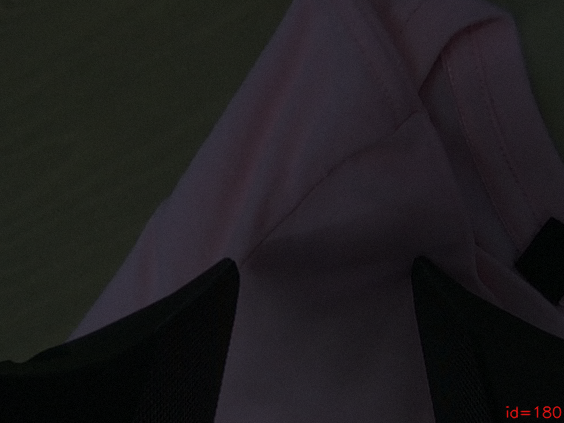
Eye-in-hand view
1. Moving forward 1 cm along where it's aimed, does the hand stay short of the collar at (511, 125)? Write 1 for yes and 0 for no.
1
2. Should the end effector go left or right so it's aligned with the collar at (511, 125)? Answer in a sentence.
To center on the collar at (511, 125), the arm must translate right.
